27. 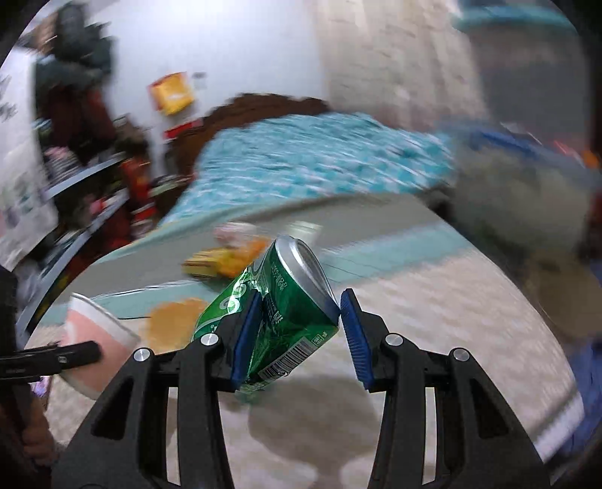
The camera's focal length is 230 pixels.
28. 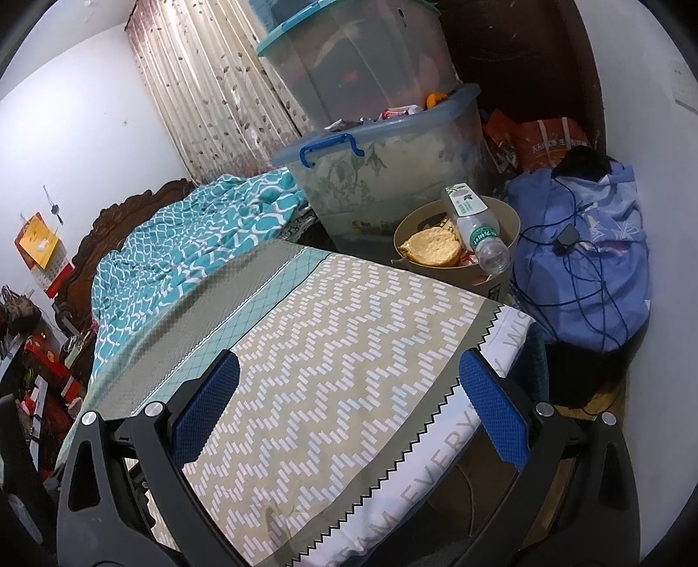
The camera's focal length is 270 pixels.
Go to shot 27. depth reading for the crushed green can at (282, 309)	10.5 cm
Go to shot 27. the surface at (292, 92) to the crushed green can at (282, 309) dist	257.8 cm
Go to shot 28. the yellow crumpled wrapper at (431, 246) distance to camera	39.3 cm
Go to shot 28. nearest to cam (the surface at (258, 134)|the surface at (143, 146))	The surface at (258, 134)
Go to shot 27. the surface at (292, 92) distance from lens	211.0 cm
